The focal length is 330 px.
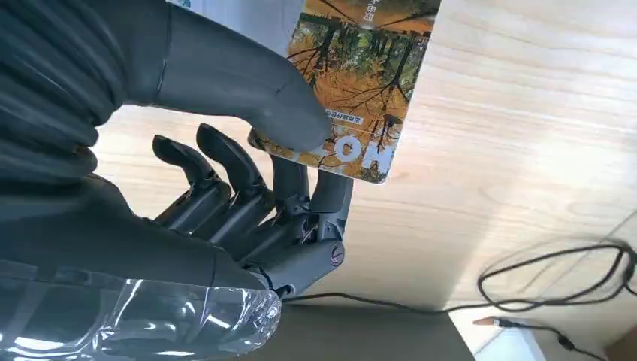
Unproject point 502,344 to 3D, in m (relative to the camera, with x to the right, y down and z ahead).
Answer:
(0.275, 0.241, 0.482)

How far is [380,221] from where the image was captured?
322 mm

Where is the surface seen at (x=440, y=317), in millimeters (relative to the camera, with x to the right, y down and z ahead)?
(154, 171, 411)

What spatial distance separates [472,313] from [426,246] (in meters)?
0.182

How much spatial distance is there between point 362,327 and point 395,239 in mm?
125

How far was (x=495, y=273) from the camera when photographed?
38.4 centimetres

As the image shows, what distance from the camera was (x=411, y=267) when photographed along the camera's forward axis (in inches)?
14.78

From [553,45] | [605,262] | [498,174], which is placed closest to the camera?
[553,45]

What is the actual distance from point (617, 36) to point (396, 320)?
342 millimetres

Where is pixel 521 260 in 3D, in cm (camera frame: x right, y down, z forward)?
(23.6, 9.1, 37.7)

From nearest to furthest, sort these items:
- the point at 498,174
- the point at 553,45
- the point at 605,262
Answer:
1. the point at 553,45
2. the point at 498,174
3. the point at 605,262

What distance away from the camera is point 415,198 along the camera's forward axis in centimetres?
30.3

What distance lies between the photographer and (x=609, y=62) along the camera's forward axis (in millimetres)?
221

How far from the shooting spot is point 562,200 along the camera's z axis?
12.21 inches

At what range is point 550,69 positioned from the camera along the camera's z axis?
8.83 inches

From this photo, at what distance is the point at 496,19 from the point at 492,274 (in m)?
0.296

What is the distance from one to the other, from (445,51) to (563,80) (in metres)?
0.092

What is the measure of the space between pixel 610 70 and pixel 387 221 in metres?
0.203

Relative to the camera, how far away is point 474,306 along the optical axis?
434mm

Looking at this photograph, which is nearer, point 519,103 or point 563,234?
point 519,103

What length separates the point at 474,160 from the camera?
0.903 feet

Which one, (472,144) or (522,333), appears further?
(522,333)

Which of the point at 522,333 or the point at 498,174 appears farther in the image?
the point at 522,333
